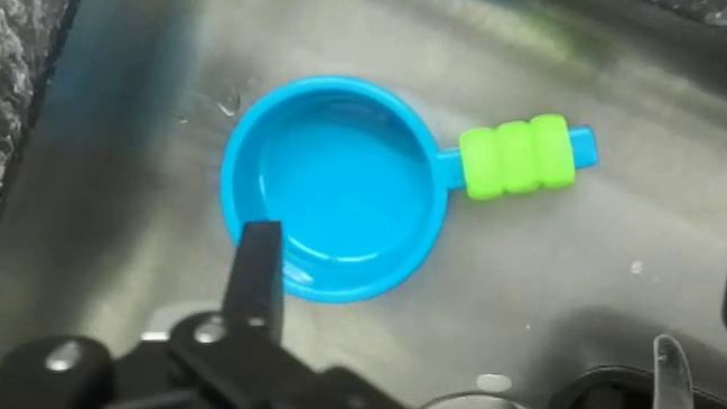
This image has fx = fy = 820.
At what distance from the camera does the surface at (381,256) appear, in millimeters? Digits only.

453

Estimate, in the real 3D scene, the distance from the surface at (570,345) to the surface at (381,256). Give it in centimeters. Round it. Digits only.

12

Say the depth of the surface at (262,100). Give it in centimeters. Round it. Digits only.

41

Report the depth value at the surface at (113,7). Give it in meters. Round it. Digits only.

0.37

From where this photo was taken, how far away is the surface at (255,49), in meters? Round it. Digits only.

0.45

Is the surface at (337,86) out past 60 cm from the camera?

No.

